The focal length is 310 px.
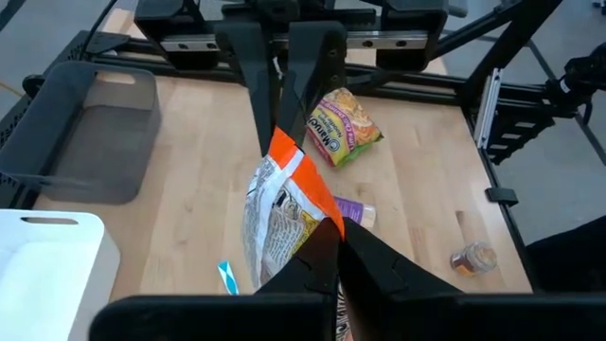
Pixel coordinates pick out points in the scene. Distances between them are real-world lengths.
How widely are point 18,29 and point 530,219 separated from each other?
9.635 ft

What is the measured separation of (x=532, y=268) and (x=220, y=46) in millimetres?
556

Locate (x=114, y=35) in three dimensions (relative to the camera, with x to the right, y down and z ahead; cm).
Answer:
(-35.5, -25.7, 56.4)

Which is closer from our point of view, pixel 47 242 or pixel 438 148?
pixel 47 242

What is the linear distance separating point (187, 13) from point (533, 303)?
211 mm

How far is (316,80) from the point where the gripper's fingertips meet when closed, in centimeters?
10.5

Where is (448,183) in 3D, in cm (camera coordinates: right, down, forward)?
(25.3, 1.7, 54.3)

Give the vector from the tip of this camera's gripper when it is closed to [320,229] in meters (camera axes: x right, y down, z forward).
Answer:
(-0.006, -0.002, -0.016)

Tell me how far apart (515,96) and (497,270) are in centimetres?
42.6

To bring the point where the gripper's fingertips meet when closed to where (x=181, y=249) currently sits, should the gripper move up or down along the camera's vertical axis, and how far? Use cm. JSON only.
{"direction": "down", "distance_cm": 8.2}

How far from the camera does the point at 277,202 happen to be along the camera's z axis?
0.421ft

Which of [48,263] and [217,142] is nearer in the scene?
[48,263]

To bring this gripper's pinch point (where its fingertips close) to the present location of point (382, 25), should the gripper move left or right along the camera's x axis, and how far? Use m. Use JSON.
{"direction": "right", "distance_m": 0.036}

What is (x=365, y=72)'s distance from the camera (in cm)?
62.5

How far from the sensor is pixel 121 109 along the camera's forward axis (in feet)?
1.660

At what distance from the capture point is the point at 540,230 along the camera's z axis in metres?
1.546

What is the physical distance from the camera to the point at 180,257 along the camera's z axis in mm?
403

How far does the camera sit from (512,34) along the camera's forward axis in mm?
513

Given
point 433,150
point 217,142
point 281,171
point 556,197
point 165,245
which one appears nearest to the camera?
point 281,171

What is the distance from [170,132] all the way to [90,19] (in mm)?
1896

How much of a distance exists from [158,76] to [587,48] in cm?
343.9

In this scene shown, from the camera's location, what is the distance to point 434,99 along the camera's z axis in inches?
25.23

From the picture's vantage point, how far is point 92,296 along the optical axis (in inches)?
12.44

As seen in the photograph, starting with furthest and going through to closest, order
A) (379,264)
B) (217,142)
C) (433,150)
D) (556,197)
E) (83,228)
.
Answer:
(556,197), (433,150), (217,142), (83,228), (379,264)

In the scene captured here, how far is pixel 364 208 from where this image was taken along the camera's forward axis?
0.436 metres

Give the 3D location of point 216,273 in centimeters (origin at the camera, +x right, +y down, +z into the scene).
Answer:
(-11.6, 13.0, 40.0)
